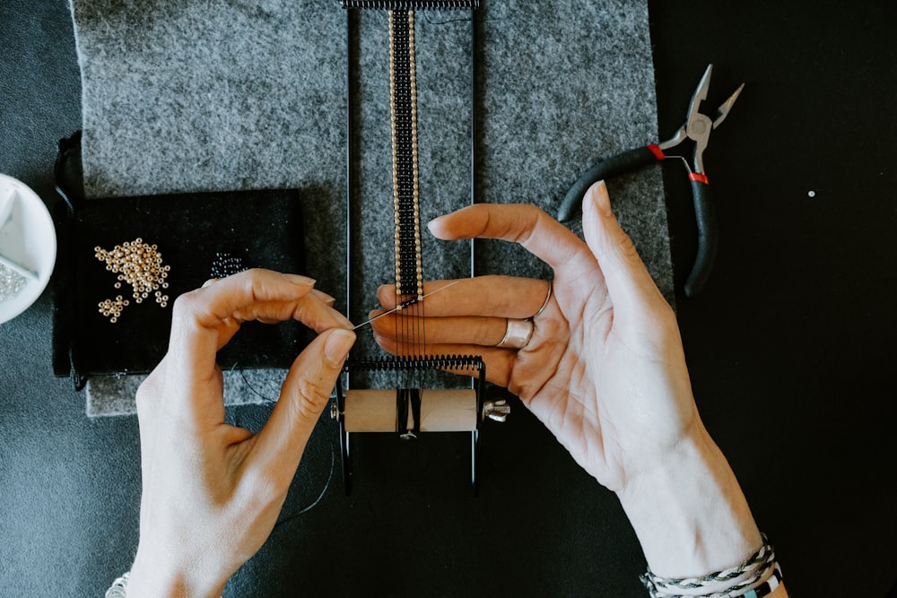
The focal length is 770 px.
Could a parallel gripper set to 2.2 centimetres close around the pile of gold beads at (134, 274)?
no

what depth is the sewing needle at (405, 305) at
Report lengths in centimetres.
36 centimetres

Please, the length of the metal tool at (696, 176)? Report lengths in centimetres.
12 centimetres

Find the depth of the metal tool at (696, 176). Report lengths in centimetres.
41 centimetres

How long is the sewing needle at (405, 305) in reality? Report lengths in centimetres.
5 centimetres

